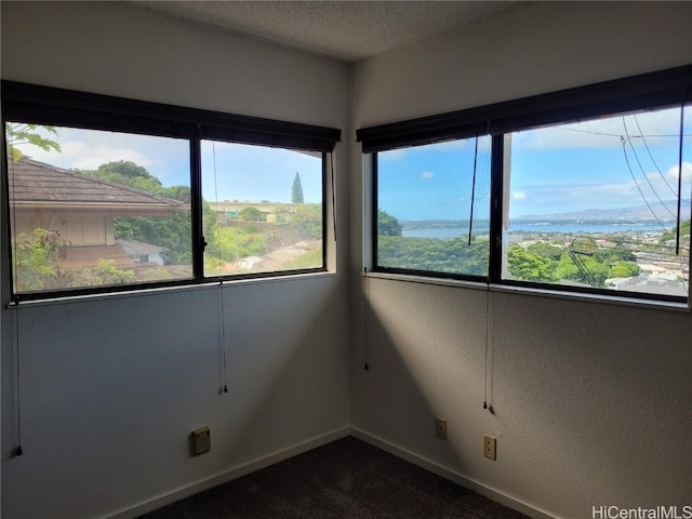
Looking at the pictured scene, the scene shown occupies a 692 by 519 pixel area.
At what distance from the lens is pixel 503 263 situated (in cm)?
245

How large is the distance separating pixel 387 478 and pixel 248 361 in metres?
1.00

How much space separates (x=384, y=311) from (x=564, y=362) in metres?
1.09

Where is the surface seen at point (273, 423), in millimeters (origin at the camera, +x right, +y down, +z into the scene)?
(-428, 961, 2852)

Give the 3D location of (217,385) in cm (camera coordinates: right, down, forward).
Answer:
(-69, 67, 260)

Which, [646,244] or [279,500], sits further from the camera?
[279,500]

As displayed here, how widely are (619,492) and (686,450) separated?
341 millimetres

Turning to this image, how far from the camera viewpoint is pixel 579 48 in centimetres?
207

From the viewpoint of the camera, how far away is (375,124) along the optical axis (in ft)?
9.63

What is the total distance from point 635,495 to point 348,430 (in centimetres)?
171

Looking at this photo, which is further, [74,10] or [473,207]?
[473,207]

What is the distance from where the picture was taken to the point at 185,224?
8.23ft

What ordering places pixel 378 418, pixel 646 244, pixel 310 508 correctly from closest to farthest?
pixel 646 244 → pixel 310 508 → pixel 378 418

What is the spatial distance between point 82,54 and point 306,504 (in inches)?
92.0

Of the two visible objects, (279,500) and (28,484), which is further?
(279,500)

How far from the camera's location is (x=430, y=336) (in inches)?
106

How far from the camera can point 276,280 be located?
2.82 metres

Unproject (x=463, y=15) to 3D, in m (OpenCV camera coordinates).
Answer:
(0.56, -1.17, 2.34)

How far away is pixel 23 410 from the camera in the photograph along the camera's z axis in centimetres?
202

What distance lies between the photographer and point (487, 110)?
238 centimetres

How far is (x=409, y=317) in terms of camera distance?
2814 mm

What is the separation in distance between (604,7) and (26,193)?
8.22 feet

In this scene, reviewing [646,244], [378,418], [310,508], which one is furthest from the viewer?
[378,418]
